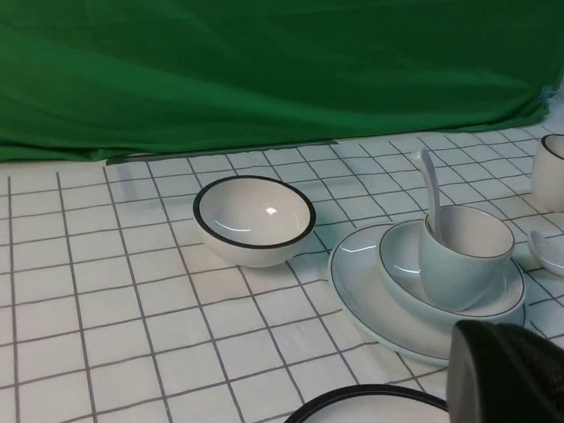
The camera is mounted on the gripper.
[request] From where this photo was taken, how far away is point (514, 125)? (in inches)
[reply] 33.0 inches
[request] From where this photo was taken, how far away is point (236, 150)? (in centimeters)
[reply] 67.5 centimeters
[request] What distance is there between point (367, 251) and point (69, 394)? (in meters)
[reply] 0.292 meters
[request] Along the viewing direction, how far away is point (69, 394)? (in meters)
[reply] 0.381 meters
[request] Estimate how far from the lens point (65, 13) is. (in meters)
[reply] 0.531 meters
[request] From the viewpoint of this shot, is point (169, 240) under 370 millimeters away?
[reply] no
